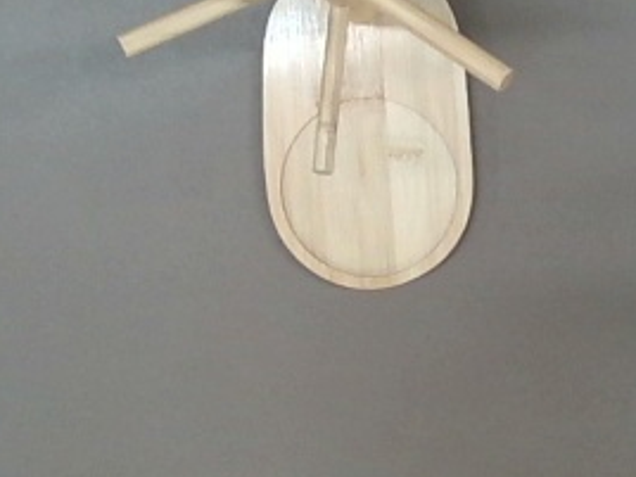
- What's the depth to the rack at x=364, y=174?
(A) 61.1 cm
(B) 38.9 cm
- A
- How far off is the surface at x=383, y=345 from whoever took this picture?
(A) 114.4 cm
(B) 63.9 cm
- B
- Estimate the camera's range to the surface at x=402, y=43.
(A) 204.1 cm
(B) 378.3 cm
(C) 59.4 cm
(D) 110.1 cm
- C
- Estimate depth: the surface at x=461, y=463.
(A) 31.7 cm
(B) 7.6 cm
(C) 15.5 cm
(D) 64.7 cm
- D
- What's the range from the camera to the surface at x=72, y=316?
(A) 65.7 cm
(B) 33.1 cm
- A
